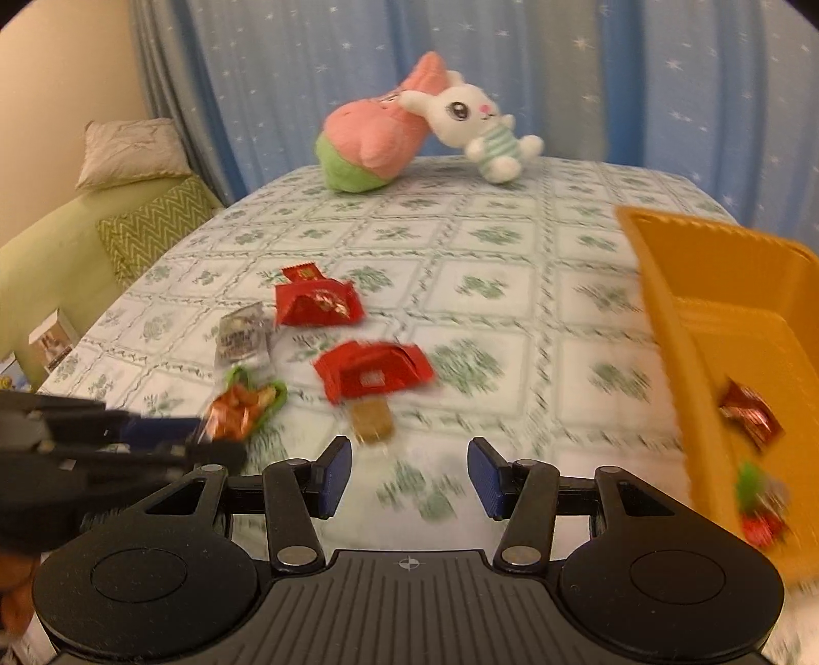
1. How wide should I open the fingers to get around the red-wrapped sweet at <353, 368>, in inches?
1.1 in
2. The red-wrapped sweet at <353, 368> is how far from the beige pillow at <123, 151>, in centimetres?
136.0 cm
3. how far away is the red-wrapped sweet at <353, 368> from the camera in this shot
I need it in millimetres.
210 mm
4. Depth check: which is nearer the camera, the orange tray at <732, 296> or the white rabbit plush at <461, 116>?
the orange tray
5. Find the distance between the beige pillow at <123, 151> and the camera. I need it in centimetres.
89.7 cm
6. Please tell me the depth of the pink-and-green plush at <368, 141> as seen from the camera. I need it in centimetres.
41.3 cm
